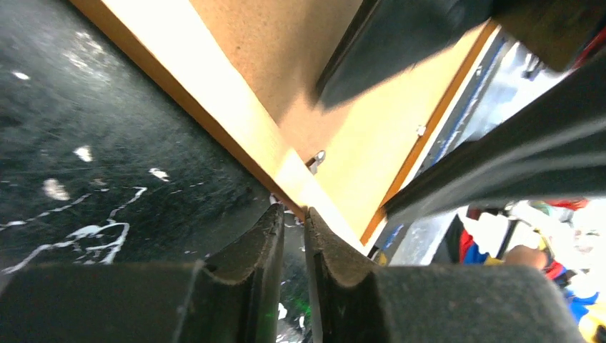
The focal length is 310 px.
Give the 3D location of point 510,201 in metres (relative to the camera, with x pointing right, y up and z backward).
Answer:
(0.072, -0.009, -0.104)

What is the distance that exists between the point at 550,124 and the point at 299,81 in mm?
83

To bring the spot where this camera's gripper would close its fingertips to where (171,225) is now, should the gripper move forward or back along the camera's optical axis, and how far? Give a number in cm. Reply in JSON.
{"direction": "back", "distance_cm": 3.5}

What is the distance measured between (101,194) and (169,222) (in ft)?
0.092

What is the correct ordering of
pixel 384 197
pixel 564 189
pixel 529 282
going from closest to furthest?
pixel 529 282 < pixel 564 189 < pixel 384 197

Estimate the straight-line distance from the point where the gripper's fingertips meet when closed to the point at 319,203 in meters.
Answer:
0.015

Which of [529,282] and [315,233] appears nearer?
[529,282]

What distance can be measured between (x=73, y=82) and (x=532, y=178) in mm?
131

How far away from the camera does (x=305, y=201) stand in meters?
0.143

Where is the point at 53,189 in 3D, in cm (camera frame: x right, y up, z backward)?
(-6.4, -0.4, -8.0)

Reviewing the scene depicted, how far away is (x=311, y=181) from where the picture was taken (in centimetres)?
14.0

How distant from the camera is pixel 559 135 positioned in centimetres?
6.5

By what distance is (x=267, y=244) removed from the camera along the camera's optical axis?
0.313 ft

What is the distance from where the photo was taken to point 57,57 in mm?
70

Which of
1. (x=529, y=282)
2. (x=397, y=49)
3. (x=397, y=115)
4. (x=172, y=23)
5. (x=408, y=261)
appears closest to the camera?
(x=529, y=282)

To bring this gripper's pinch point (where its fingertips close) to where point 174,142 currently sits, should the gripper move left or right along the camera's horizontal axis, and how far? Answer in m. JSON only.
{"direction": "left", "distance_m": 0.039}

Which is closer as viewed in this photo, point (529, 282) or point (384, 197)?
point (529, 282)

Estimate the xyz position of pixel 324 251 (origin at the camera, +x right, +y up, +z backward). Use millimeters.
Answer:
(8, -22, -89)

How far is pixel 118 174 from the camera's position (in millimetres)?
92

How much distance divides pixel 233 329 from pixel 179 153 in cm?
6.4

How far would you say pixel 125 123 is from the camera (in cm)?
8.8

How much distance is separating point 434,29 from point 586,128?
71mm

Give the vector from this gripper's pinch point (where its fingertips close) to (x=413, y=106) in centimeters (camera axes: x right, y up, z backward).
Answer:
(9.1, 7.0, -8.7)

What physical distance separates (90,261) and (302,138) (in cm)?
9.2

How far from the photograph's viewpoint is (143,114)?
90mm

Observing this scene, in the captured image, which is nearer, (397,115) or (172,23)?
(172,23)

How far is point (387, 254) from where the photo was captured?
0.399 meters
